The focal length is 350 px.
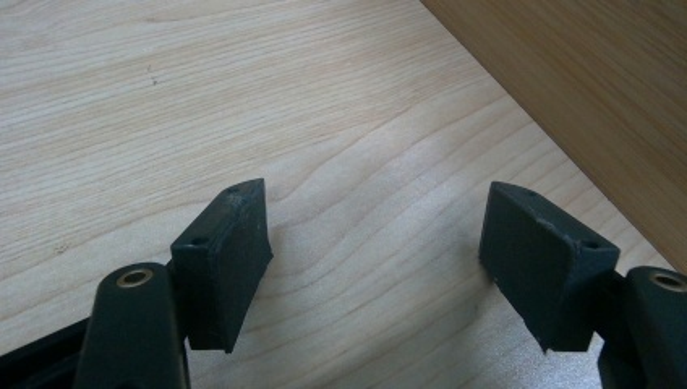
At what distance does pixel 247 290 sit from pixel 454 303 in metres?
0.057

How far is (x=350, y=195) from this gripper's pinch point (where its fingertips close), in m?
0.010

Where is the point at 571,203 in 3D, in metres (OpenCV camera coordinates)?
(0.073, 0.003, 0.113)

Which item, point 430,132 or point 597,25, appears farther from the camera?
point 430,132

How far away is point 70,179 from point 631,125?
0.569 feet

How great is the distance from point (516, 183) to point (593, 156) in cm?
2.5

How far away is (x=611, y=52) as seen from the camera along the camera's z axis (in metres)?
0.095

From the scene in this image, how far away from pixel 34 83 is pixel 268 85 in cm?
9.1

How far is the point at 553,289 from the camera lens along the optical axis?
67 mm

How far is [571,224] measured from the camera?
0.228ft

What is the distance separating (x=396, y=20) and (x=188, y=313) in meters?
0.144

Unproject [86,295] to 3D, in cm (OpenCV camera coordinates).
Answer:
(-7.2, 2.8, 9.8)

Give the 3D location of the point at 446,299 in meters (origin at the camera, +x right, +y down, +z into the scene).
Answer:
(0.029, 0.029, 0.098)

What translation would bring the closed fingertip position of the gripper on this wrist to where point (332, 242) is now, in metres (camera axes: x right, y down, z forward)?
(-0.013, 0.007, -0.007)

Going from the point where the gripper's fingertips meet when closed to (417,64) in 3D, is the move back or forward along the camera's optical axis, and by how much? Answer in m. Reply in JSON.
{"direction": "forward", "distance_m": 0.029}

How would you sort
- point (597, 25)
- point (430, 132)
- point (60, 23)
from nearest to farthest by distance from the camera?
point (597, 25) < point (430, 132) < point (60, 23)

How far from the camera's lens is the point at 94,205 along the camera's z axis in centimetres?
11.1

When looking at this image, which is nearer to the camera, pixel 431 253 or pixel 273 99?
pixel 431 253

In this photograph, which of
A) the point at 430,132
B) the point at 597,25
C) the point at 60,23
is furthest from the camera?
the point at 60,23

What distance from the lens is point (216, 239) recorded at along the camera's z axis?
64 millimetres

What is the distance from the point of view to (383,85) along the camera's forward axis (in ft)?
0.449

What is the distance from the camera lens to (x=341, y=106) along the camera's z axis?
13.2cm

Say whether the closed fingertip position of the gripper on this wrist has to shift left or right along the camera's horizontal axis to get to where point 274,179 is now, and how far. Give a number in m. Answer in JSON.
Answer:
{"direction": "left", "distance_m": 0.032}

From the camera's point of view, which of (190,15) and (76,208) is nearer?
(76,208)

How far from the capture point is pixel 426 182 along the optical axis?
4.58 inches

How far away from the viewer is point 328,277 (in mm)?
101

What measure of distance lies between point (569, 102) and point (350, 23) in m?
0.093
